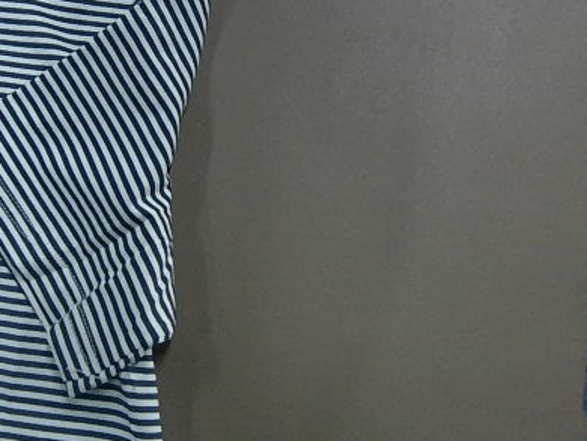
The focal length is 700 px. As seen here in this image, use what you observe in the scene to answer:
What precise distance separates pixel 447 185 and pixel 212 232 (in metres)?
0.127

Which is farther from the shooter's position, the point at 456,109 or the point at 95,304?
the point at 456,109

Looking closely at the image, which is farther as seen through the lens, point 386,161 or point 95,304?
point 386,161

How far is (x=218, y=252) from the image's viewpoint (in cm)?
37.0

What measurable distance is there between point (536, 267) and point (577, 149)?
66 mm

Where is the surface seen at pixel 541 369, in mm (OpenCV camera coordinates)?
(125, 76, 360)

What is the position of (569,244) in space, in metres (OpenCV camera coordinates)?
(0.143, 0.012, 0.368)

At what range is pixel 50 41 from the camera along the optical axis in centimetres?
38.1

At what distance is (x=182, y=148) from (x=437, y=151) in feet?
0.451

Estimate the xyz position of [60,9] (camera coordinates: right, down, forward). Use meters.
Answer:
(-0.131, -0.119, 0.387)

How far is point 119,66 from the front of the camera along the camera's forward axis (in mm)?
373

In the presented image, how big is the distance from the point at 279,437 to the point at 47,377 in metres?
0.124

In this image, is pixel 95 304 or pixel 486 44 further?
pixel 486 44

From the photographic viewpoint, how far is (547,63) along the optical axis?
38.0 cm

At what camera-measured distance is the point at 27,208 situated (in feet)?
1.215

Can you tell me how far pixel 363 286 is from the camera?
1.202ft

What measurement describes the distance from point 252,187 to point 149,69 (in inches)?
3.28

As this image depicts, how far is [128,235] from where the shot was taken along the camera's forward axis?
356 mm

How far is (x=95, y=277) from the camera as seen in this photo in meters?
0.362

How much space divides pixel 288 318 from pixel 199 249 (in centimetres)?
6.0

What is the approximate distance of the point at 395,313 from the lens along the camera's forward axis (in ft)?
1.195
